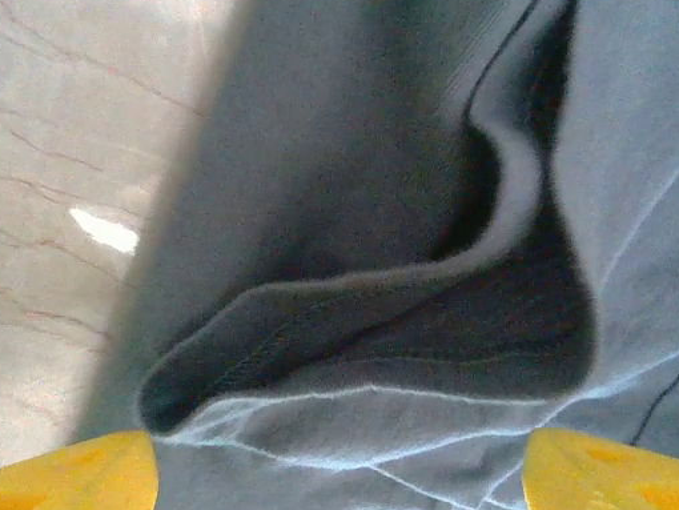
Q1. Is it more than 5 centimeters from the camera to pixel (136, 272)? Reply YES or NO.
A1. YES

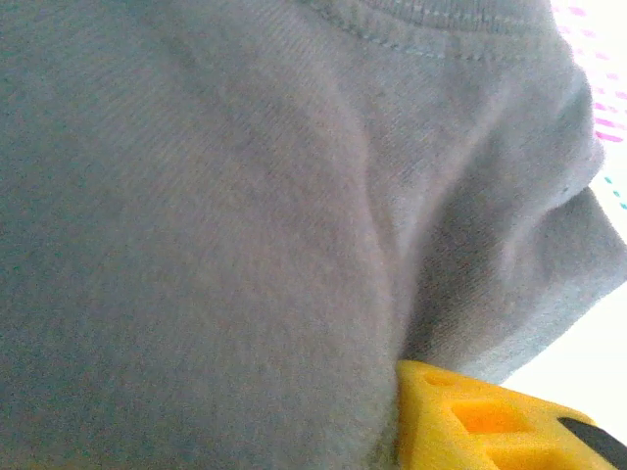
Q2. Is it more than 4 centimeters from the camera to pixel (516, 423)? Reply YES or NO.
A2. YES

